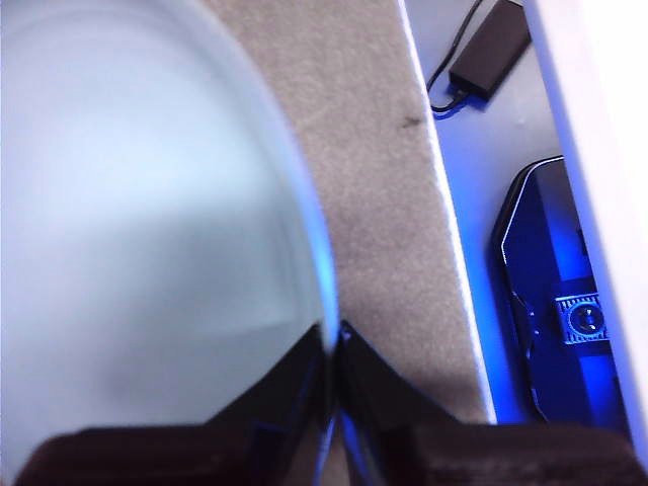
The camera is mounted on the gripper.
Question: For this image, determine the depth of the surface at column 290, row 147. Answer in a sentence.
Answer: From the lens, the surface at column 290, row 147 is about 207 mm away.

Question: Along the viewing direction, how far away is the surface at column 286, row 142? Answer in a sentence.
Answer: From the lens, the surface at column 286, row 142 is about 209 mm away.

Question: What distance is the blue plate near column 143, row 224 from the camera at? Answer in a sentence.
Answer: Seen from the camera, the blue plate near column 143, row 224 lies at a depth of 170 mm.

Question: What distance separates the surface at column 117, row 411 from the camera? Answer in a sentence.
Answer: The surface at column 117, row 411 is at a depth of 177 mm.

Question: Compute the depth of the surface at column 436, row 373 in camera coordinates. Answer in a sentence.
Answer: The range from the camera to the surface at column 436, row 373 is 178 mm.

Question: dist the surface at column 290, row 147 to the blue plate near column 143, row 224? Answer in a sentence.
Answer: The distance separating the surface at column 290, row 147 and the blue plate near column 143, row 224 is roughly 73 mm.

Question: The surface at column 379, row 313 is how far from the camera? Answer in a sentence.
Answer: The estimated depth of the surface at column 379, row 313 from the camera is 187 mm.

